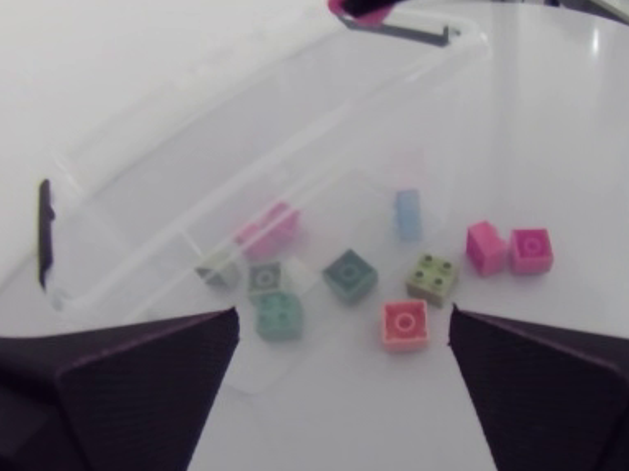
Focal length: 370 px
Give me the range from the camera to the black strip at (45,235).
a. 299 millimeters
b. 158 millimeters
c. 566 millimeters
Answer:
b.
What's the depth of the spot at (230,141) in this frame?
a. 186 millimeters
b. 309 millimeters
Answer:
b.
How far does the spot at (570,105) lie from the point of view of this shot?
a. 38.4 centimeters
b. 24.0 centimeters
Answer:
a.
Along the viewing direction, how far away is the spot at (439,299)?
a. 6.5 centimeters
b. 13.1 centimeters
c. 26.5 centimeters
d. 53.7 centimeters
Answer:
c.
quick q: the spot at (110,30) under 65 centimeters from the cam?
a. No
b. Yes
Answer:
b.
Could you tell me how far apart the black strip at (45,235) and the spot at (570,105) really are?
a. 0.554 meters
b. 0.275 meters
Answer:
a.
